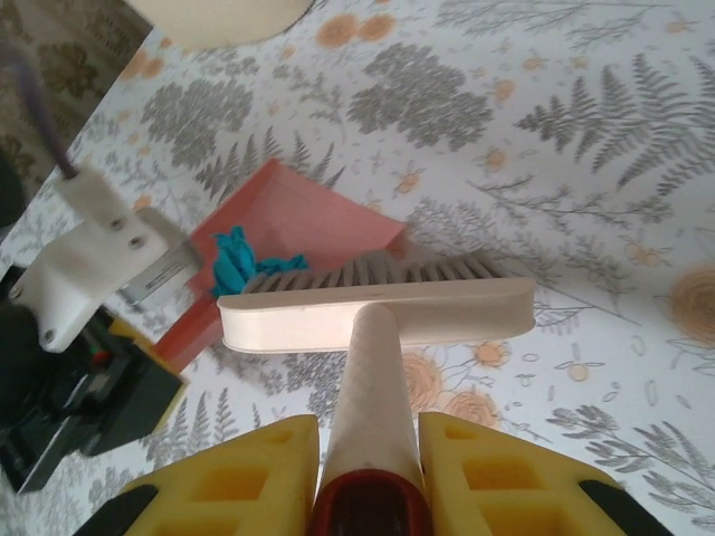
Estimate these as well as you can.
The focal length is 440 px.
Input: Need depth of the spot at pixel <635, 323> from the camera. Measure in inches. Format: JSON
Output: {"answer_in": 9.3}
Input: Work out how far the spot at pixel <65, 78> is from the camera's viewpoint. Measure in inches. Format: JSON
Output: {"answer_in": 21.7}
Input: Length of the straight line joining the spot at pixel <658, 207> and the spot at pixel <617, 190> in inches? Format: JSON
Output: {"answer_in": 1.0}
Input: Quick check: how far is the spot at pixel <635, 323> from the spot at pixel <438, 233> in inches? Format: JSON
Output: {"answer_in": 5.0}
Input: Need the closer of the spot at pixel <617, 190> and the spot at pixel <137, 389> to the camera. Format: JSON
Output: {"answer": "spot at pixel <137, 389>"}
Input: is the spot at pixel <658, 207> closer than 4.3 inches to the camera
Format: JSON
Output: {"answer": false}
